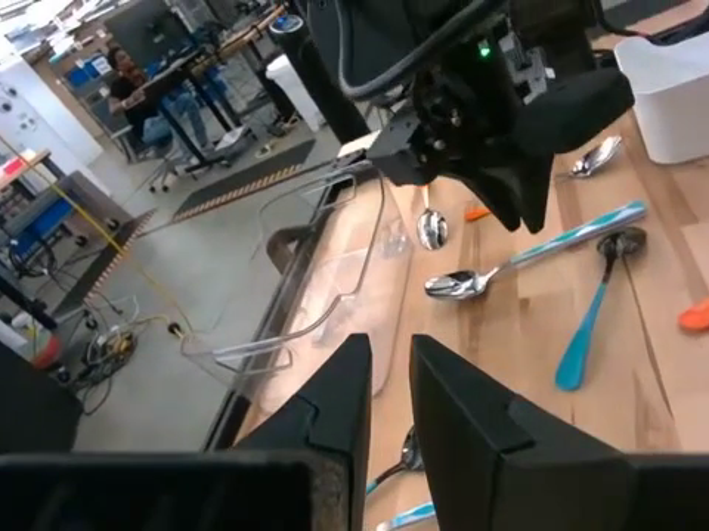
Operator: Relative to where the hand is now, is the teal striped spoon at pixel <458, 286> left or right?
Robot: right
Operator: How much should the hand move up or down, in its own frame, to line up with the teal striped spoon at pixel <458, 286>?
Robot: down by 0.108 m
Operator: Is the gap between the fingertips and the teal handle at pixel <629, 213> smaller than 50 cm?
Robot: yes
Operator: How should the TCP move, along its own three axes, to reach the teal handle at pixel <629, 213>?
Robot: right by 0.233 m, then down by 0.039 m, then forward by 0.307 m
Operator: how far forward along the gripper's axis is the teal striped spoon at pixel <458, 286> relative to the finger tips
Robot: 0.310 m
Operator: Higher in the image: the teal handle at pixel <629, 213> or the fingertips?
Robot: the teal handle at pixel <629, 213>
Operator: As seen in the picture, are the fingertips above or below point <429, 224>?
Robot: below
